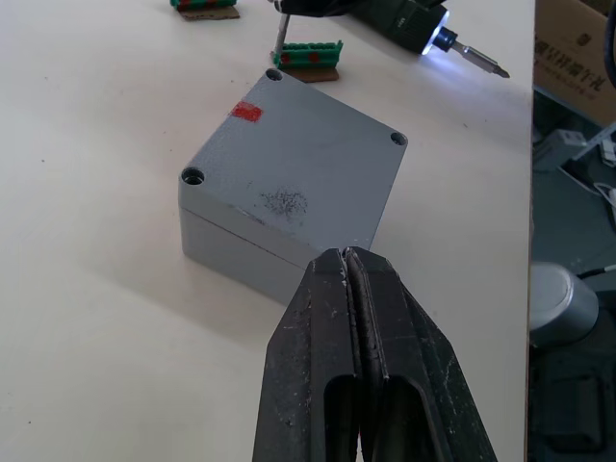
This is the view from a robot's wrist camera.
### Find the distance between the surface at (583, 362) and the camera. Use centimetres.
I'd say 31.6 cm.

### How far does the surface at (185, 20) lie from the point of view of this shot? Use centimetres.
That's 25.7 cm.

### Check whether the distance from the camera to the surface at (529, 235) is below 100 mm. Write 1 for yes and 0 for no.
0

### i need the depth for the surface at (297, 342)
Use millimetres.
Around 66 mm.

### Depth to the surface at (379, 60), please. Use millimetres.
Approximately 297 mm.

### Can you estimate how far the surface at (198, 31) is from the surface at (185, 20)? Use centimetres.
That's roughly 1.3 cm.

